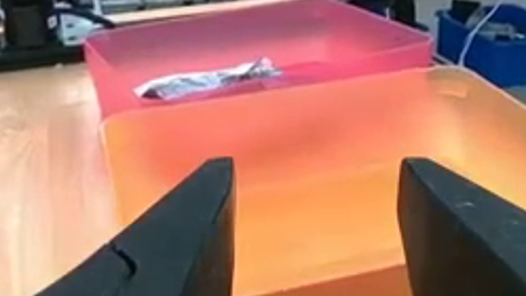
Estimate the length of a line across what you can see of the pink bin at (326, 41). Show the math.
Actual size ~ 26.9 cm
Edges: (92, 75), (405, 25)
Size in the image = sqrt((405 - 92)**2 + (75 - 25)**2) = 317 px
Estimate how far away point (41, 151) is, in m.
0.55
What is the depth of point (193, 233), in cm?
7.7
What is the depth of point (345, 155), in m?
0.49
